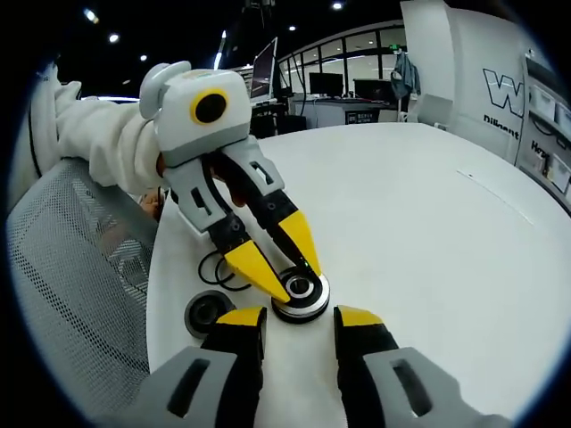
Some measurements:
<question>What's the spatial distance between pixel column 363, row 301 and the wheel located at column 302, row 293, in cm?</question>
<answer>Just about 5.0 centimetres.</answer>
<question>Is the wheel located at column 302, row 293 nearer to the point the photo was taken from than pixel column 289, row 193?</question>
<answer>Yes.</answer>
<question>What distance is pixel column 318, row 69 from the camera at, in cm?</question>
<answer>The camera is 348.9 centimetres from pixel column 318, row 69.</answer>
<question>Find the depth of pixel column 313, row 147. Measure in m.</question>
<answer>Approximately 0.429 metres.</answer>
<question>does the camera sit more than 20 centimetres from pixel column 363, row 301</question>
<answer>No.</answer>
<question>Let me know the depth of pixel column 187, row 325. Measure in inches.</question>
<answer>Depth: 4.1 inches.</answer>
